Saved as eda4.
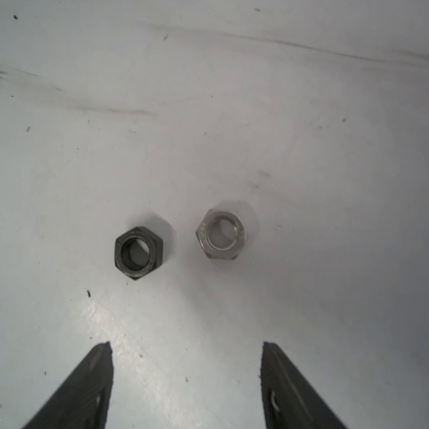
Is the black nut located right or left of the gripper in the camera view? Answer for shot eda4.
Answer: left
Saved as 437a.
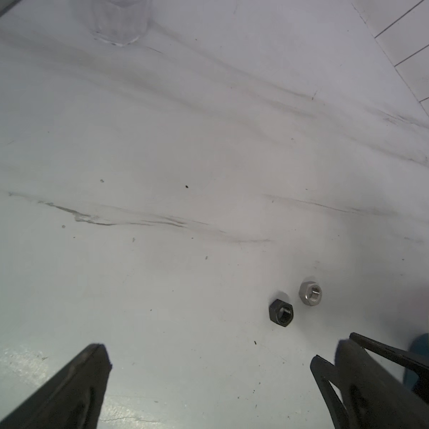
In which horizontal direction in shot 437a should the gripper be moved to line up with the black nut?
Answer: right
